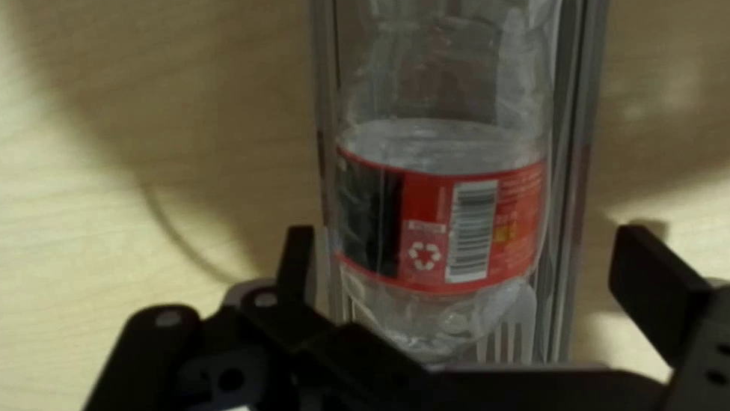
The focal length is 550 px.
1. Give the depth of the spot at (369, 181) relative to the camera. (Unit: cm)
Somewhere near 15.0 cm.
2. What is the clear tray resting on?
A light wooden surface
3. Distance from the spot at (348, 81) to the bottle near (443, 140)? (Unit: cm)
Estimated: 3.6 cm.
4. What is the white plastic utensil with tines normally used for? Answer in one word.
Eating
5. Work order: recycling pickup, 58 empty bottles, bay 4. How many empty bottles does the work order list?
The work order lists 58 empty bottles.
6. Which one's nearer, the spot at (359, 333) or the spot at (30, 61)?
The spot at (359, 333) is in front.
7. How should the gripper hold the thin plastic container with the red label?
Gently, without crushing it
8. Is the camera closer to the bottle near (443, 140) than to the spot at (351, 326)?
no
